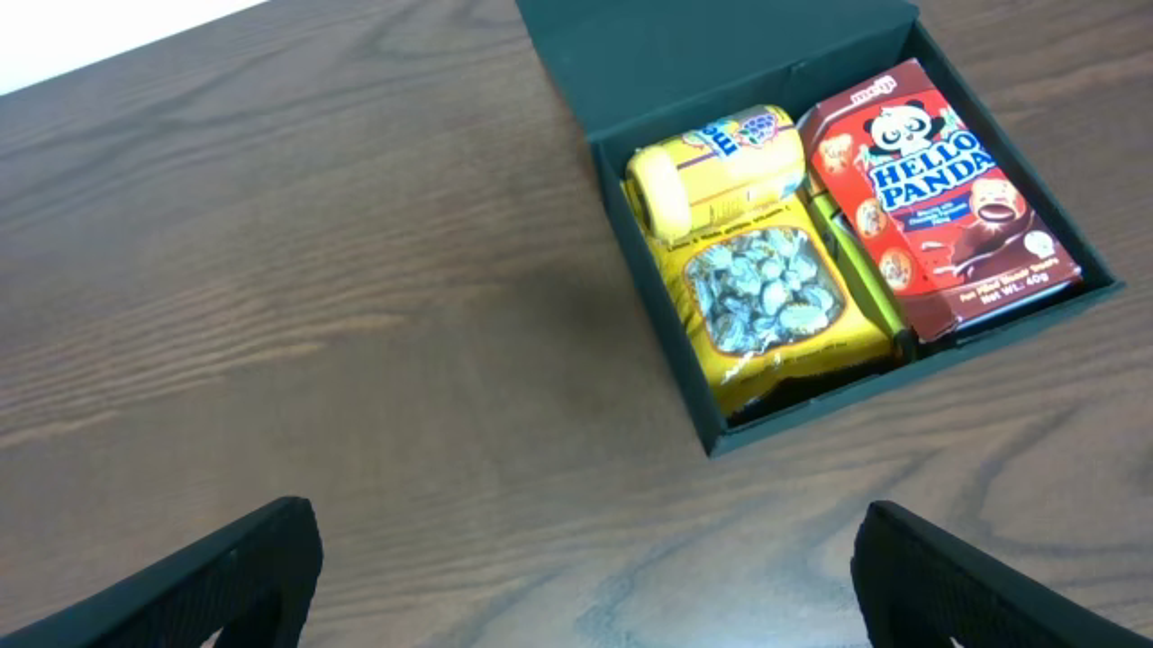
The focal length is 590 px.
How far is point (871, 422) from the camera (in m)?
0.336
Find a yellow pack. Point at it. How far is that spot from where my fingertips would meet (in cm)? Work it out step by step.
Where the fingertips would meet: at (575, 532), depth: about 9.5 cm
Yellow pack: at (779, 326), depth: about 32.8 cm
Forward = object depth - fingertip depth = 32.8 - 9.5 = 23.3 cm
Right of the fingertips: about 11.2 cm
Down from the fingertips: about -3.3 cm
Total distance = sqrt(forward^2 + right^2 + down^2) = sqrt(23.3^2 + 11.2^2 + (-3.3)^2) = 26.1 cm
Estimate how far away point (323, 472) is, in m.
0.377
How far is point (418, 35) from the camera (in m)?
0.484
